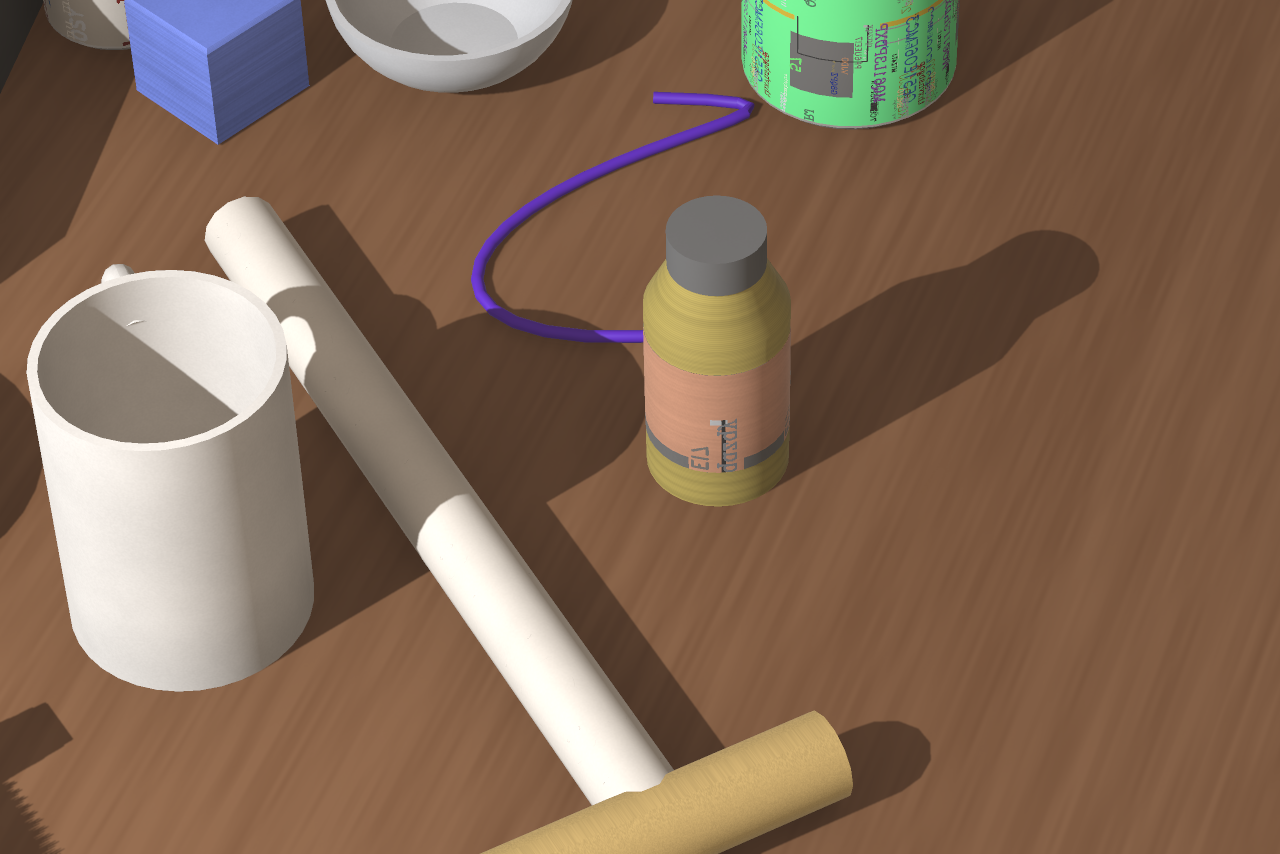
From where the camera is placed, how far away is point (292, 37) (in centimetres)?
133.9

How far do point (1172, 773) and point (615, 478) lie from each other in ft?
0.66

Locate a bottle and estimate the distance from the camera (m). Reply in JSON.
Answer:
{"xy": [717, 357], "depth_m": 1.170}

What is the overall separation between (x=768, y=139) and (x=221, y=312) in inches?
10.17

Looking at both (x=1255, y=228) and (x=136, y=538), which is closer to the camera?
(x=136, y=538)

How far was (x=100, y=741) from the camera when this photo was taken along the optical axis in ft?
3.78

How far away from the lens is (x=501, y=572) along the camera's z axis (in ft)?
3.82

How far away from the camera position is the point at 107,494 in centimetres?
111.0

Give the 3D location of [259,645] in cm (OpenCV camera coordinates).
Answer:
(-11.3, 6.5, 116.4)

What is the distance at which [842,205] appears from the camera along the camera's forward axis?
131.2 cm

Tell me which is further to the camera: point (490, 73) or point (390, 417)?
point (490, 73)

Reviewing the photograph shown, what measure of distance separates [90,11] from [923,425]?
33.6cm

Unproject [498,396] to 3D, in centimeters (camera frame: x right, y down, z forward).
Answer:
(-4.5, -1.0, 125.1)

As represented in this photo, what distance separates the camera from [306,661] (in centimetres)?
117.4

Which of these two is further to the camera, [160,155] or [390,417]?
[160,155]

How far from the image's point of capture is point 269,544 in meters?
1.14

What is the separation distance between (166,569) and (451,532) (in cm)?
9.3

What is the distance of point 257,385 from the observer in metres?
1.16
